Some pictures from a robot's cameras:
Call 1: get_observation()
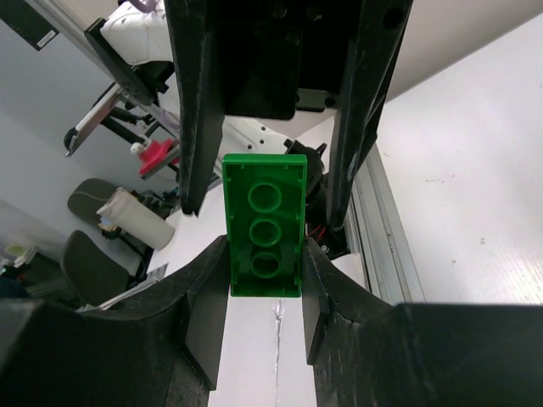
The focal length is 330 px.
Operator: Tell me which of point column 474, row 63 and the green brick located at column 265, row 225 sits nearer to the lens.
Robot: The green brick located at column 265, row 225
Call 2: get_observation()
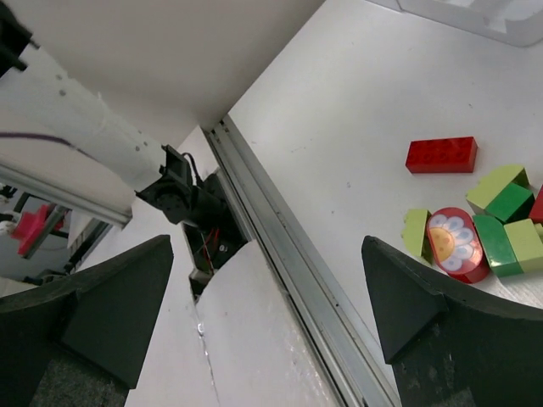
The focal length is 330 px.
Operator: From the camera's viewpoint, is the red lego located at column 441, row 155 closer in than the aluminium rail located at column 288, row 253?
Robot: Yes
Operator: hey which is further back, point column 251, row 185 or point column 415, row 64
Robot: Point column 251, row 185
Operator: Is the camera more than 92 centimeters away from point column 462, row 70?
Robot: No
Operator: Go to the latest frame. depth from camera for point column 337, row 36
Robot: Around 57.9 centimeters
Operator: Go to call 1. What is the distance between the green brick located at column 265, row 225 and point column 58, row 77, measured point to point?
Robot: Around 268.0 centimeters
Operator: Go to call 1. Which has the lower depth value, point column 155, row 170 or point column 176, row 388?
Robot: Point column 176, row 388
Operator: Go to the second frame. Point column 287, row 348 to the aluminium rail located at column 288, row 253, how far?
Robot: Around 12.0 centimeters
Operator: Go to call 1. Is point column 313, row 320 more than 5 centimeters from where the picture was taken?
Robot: Yes
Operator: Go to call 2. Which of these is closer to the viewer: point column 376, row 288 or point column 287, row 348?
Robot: Point column 376, row 288
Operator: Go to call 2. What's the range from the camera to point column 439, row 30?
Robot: Around 43.6 centimeters
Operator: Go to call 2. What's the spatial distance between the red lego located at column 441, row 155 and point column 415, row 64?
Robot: Around 17.0 centimeters
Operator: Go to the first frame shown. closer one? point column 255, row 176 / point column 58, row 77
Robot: Point column 255, row 176
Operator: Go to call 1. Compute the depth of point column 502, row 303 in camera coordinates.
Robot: Around 33.7 centimeters
